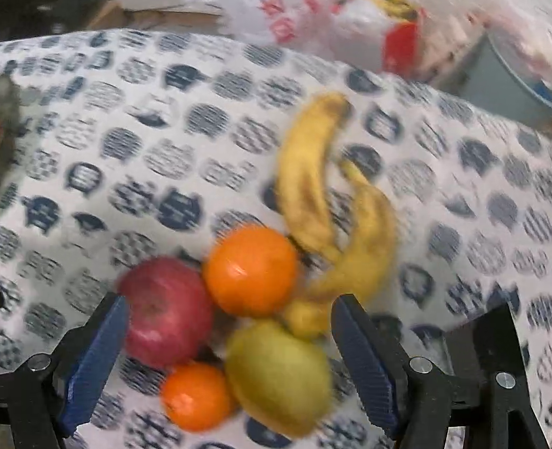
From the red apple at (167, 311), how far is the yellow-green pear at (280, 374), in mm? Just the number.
75
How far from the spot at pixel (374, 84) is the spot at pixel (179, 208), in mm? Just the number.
212
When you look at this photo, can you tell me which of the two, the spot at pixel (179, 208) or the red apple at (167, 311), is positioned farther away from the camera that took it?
spot at pixel (179, 208)
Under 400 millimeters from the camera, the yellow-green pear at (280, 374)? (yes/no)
yes
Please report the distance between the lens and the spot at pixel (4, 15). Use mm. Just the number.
513
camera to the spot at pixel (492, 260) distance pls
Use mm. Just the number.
249
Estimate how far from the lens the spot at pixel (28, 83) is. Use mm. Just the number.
304
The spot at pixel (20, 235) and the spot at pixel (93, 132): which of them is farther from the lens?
spot at pixel (93, 132)
